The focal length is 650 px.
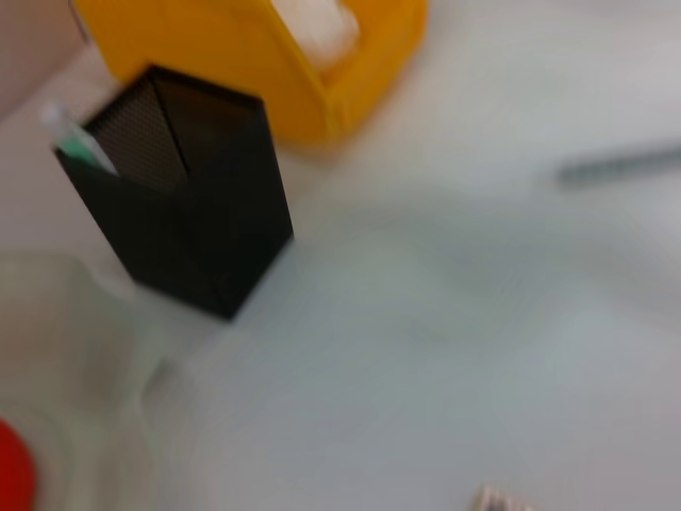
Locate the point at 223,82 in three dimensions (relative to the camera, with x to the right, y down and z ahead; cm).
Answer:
(-7.0, -11.2, 41.4)

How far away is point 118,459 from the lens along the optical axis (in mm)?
315

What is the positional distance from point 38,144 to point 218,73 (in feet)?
0.51

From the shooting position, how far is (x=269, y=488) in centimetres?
30.6

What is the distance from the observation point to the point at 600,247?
0.38 meters

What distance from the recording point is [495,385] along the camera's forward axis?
0.33 meters

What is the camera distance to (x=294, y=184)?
42.6 cm

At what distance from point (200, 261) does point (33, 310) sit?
104 millimetres

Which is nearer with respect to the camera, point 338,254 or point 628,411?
point 628,411

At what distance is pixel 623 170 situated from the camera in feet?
1.31

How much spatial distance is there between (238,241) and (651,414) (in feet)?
0.71

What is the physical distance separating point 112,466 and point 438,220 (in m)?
0.23

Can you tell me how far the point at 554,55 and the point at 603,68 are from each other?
0.119 feet

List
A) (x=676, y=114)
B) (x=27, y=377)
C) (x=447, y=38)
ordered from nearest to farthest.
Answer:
(x=27, y=377) → (x=676, y=114) → (x=447, y=38)

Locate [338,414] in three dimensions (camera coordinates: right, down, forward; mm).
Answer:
(3, 78, 325)

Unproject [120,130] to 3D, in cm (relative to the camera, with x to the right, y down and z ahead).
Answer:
(-10.5, -6.3, 32.3)

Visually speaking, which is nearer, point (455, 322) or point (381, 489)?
point (381, 489)

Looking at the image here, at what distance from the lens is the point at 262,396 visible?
0.34 m

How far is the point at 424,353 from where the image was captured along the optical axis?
34.2cm

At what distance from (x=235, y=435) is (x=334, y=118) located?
0.606 ft

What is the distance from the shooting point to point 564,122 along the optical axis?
0.44 metres

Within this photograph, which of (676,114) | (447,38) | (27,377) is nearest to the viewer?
(27,377)

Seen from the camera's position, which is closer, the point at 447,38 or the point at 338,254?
the point at 338,254
